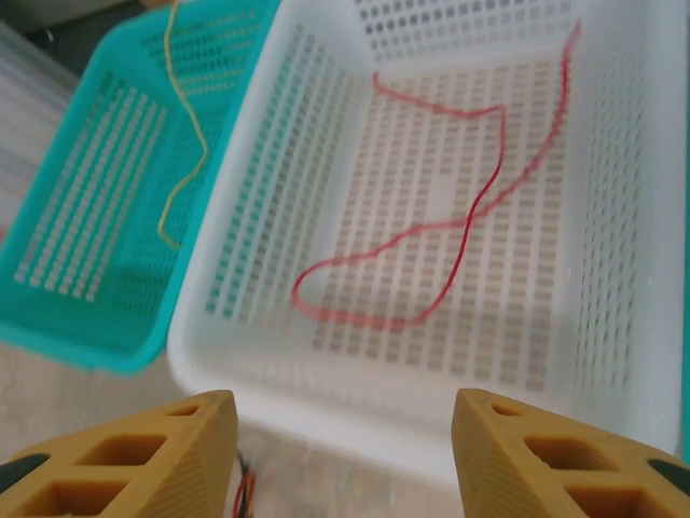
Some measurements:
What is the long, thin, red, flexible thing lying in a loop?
A piece of cord
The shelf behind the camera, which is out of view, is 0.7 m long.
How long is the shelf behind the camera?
0.7 m
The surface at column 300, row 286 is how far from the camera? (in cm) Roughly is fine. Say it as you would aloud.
Thirty-five centimetres
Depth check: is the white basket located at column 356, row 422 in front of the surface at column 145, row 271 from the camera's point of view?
Yep
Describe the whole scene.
Plastic baskets with perforated sides and bases stand next to each other, seen from above. A red cord lies in the white one, and a yellow cord hangs into a teal one. Two yellow-orange gripper fingers reach in from the bottom of the view.
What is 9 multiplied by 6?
54
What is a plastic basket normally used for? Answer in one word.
Storage
